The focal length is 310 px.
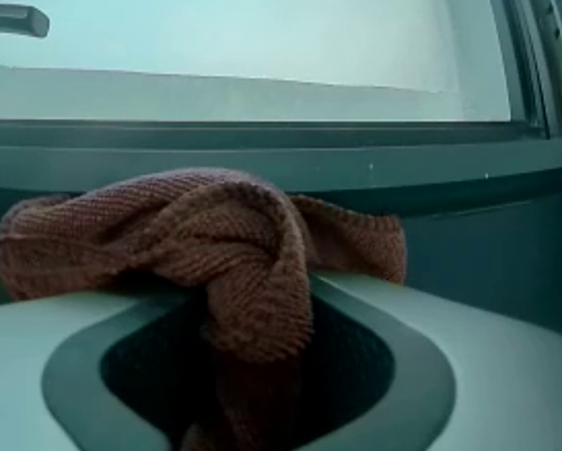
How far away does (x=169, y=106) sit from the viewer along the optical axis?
0.16 meters

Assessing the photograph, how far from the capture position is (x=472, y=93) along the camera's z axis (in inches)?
7.47

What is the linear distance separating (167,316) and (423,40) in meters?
0.23

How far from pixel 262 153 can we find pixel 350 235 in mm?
41

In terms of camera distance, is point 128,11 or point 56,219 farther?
point 128,11

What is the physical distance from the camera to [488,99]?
178 millimetres

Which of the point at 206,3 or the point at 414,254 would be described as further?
the point at 206,3

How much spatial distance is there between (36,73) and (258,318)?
189 millimetres

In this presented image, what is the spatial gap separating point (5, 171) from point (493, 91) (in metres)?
0.27

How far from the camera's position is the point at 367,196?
114 mm

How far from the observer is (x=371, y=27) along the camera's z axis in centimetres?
18.1

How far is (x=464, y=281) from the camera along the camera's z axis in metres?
0.14

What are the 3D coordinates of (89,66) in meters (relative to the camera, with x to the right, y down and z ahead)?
(-0.116, -0.087, 0.149)

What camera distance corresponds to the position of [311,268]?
0.346ft

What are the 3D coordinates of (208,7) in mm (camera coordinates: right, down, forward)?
(-45, -132, 156)

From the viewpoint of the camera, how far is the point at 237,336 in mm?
90

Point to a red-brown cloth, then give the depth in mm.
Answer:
(202, 235), 84 mm

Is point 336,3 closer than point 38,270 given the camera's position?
No
